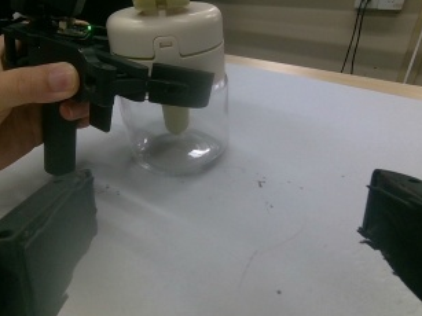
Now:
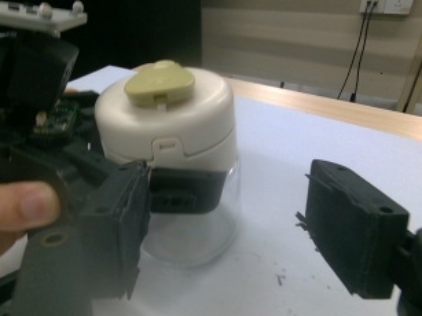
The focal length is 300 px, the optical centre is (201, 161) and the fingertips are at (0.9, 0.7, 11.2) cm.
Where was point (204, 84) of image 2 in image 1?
[196, 4]
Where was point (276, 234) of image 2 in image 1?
[260, 155]
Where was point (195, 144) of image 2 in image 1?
[189, 46]
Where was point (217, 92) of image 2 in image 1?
[207, 11]
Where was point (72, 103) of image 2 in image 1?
[86, 26]
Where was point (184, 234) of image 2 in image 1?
[175, 148]
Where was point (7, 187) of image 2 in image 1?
[36, 67]
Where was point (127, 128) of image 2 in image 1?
[133, 30]
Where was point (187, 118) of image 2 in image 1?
[183, 23]
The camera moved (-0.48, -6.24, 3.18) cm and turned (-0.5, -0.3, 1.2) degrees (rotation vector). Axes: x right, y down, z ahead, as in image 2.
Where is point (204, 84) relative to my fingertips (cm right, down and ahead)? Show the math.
Same point in image 1: (196, 4)
Lens distortion: small
Corrected for the turn = (196, 4) rotated by (0.5, 0.3, -1.2) degrees = (194, 1)
Disparity in y = 1 - 84 = -83 px
Pixels from centre = 1 - 161 = -160 px
Depth = (focal length · move down - pixels from centre · move ahead) / disparity = (300 · (-6.24) - (-160) · 3.18) / (-83) = (-1872 - (-508.8)) / (-83) = -1363.2 / (-83) = 16.4 cm
Right of the camera = (x - centre x) · depth / focal length = (204 - 201) · 16.4 / 300 = 0.2 cm
Down from the camera = (y - centre y) · depth / focal length = (84 - 161) · 16.4 / 300 = -4.2 cm
From the fingertips = (right, down, depth) - fingertips = (0.2, -4.2, 16.4) - (0.9, 0.7, 11.2) = (-0.7, -4.9, 5.2) cm
Would the fingertips close on that exact spot? no
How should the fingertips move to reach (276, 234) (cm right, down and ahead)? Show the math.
Same point in image 1: (260, 155)
Lens distortion: small
Corrected for the turn = (260, 155) rotated by (0.5, 0.3, -1.2) degrees = (261, 151)
Disparity in y = 151 - 234 = -83 px
Pixels from centre = 151 - 161 = -10 px
Depth = (focal length · move down - pixels from centre · move ahead) / disparity = (300 · (-6.24) - (-10) · 3.18) / (-83) = (-1872 - (-31.8)) / (-83) = -1840.2 / (-83) = 22.2 cm
Right of the camera = (x - centre x) · depth / focal length = (276 - 201) · 22.2 / 300 = 5.5 cm
Down from the camera = (y - centre y) · depth / focal length = (234 - 161) · 22.2 / 300 = 5.4 cm
From the fingertips = (right, down, depth) - fingertips = (5.5, 5.4, 22.2) - (0.9, 0.7, 11.2) = (4.6, 4.7, 11.0) cm
Would the fingertips close on that exact spot? no
